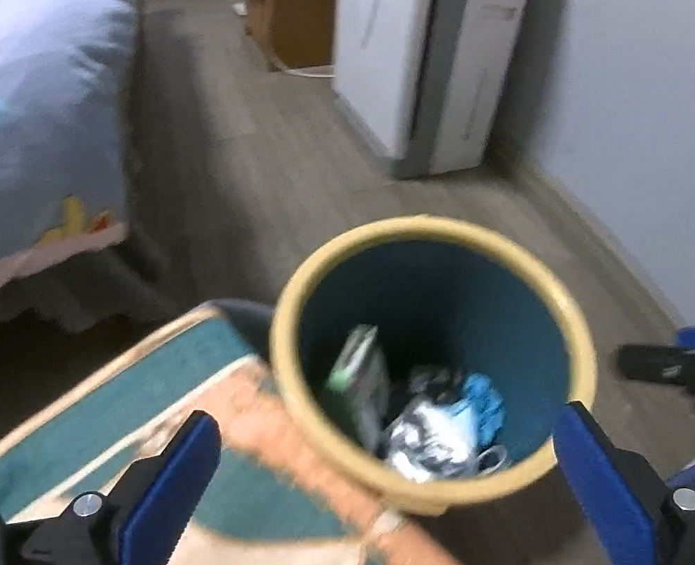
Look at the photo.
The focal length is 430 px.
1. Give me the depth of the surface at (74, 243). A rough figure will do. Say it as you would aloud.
three hundred twenty-eight millimetres
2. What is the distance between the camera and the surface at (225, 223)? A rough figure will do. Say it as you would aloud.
seven hundred eighty-three millimetres
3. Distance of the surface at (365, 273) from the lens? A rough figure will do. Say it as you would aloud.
four hundred seven millimetres
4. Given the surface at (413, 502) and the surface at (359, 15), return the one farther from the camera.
the surface at (359, 15)
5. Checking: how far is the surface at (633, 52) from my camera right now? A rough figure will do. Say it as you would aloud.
five hundred sixteen millimetres
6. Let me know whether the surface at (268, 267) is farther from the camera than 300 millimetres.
yes
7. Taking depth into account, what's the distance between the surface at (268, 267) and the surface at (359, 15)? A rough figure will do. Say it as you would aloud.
five hundred sixty-four millimetres
